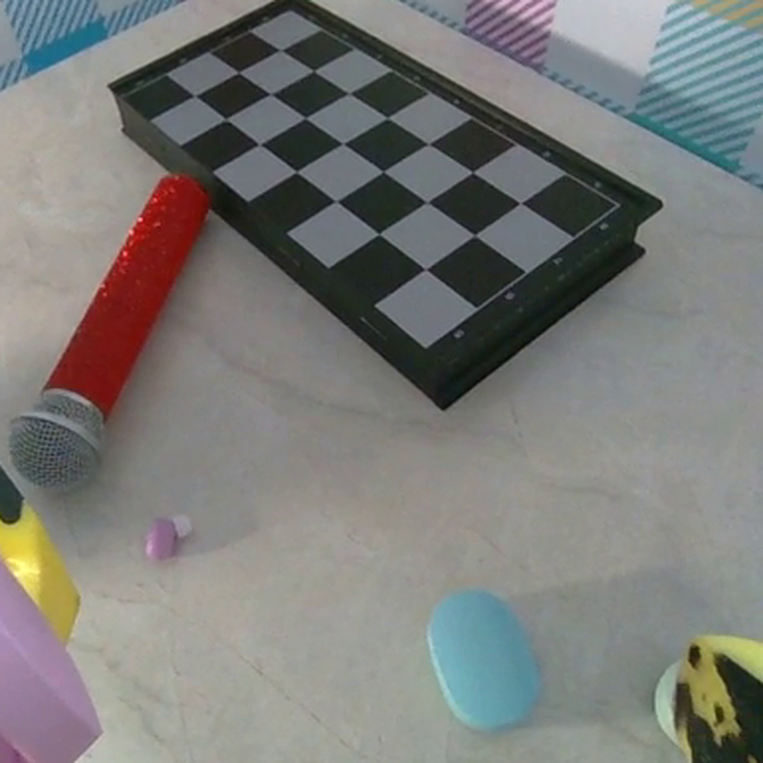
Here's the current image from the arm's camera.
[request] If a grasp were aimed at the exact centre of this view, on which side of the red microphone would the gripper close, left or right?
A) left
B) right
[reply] B
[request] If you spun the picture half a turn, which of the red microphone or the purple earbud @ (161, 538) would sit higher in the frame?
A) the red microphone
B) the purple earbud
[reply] B
